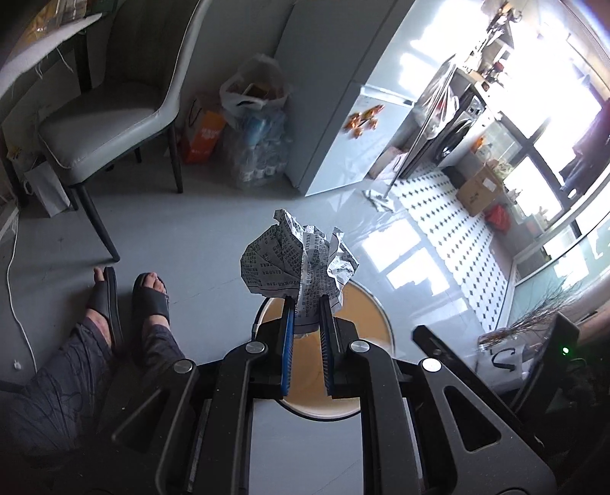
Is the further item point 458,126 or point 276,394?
point 458,126

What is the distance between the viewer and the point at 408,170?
4.831 feet

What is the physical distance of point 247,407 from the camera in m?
0.053

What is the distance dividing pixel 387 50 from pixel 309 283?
773mm

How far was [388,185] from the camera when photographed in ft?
4.481

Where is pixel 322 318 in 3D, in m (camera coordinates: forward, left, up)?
(0.098, -0.008, -0.032)

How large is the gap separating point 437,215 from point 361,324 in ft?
4.735

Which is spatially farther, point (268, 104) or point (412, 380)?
point (268, 104)

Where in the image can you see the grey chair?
[110, 125]

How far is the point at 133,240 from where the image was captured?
66.9 cm

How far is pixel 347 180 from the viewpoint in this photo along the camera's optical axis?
1.155 metres

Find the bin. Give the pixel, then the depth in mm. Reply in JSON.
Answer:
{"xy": [366, 316], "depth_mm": 407}

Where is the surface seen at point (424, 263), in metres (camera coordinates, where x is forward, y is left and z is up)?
(1.168, -0.661, -0.105)

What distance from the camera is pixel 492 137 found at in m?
1.763

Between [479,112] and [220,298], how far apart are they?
198.4 centimetres

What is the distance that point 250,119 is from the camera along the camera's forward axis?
74.1 centimetres

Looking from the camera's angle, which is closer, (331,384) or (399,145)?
(331,384)

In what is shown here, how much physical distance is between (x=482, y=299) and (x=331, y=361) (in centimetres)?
172.8

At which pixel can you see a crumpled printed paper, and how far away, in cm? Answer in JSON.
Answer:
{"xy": [297, 263], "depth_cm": 11.1}

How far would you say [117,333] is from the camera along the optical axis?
17.32 inches
